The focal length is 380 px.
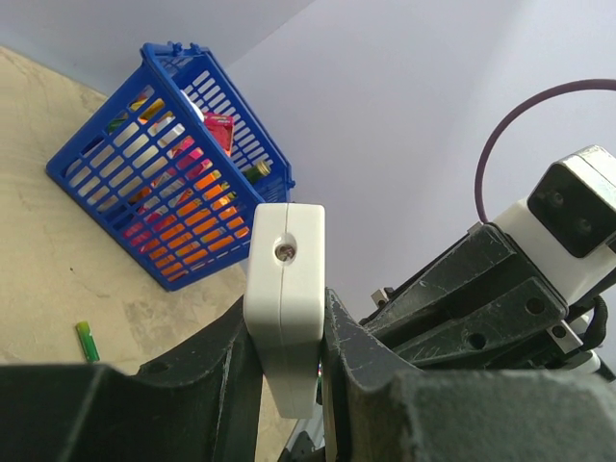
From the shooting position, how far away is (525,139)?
74.2 centimetres

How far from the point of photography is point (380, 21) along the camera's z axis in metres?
0.807

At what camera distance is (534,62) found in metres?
0.739

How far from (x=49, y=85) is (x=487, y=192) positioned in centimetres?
79.1

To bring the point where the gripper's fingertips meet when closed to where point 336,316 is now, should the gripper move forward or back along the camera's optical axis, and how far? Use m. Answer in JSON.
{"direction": "back", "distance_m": 0.039}

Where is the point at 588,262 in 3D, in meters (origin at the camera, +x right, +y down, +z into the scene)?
(0.139, 0.014, 0.188)

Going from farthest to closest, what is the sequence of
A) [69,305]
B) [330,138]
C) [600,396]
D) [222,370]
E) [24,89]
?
1. [330,138]
2. [24,89]
3. [69,305]
4. [222,370]
5. [600,396]

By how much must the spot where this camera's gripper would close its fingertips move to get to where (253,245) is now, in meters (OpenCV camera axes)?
(-0.008, -0.021, -0.050)

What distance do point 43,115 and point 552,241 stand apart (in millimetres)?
614

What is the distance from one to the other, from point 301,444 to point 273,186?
1.504ft

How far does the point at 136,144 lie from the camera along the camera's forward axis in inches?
17.32

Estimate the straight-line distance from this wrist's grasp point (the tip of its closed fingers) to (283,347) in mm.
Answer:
45

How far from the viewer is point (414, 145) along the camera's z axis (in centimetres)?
79.0

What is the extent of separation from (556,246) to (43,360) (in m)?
0.406

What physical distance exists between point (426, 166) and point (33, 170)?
66.9 cm

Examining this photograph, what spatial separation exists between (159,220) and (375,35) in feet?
2.051

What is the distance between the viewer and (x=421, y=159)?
2.581 feet

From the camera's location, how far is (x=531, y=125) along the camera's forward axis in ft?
2.427

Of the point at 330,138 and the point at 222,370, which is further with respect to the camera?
the point at 330,138

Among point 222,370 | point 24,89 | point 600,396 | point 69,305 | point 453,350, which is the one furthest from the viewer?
point 24,89

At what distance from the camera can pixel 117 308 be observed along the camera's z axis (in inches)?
17.35

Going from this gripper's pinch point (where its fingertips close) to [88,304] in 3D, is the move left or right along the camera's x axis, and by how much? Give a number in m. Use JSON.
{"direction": "left", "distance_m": 0.239}

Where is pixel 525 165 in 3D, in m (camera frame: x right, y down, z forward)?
(0.421, -0.138, 0.742)

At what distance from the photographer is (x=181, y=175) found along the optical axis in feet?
1.482

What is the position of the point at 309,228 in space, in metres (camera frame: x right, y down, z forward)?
(-0.001, -0.001, 0.100)

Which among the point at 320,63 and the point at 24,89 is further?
the point at 320,63

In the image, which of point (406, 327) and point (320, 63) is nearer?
point (406, 327)
